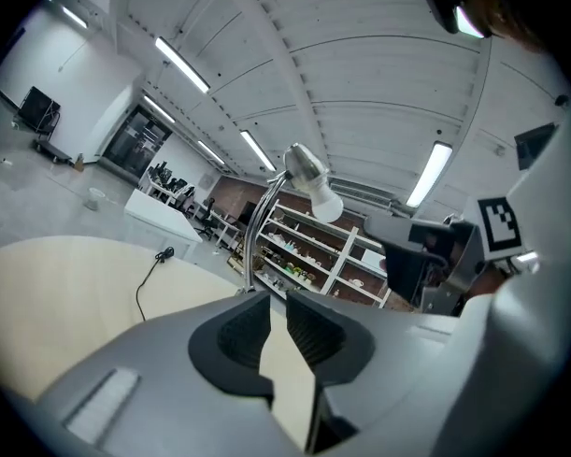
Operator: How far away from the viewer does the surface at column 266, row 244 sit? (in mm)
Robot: 3916mm
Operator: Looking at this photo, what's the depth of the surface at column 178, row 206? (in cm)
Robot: 312.1cm
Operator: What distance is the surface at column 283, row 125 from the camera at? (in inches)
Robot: 89.3in
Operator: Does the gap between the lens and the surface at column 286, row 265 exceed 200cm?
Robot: yes
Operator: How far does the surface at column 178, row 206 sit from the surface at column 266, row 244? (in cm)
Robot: 263.1cm
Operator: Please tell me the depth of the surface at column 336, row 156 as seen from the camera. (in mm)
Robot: 2388mm
